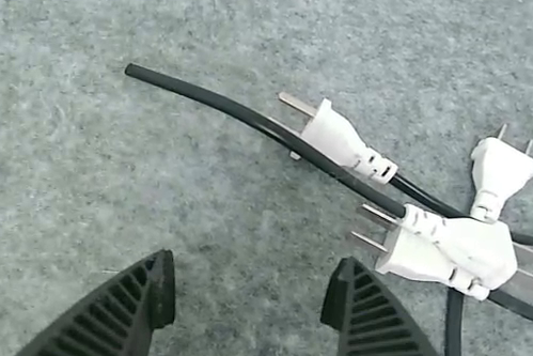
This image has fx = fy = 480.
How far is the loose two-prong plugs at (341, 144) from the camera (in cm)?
18.6
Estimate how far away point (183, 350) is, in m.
0.156
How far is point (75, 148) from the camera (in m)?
0.181
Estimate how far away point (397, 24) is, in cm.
23.4
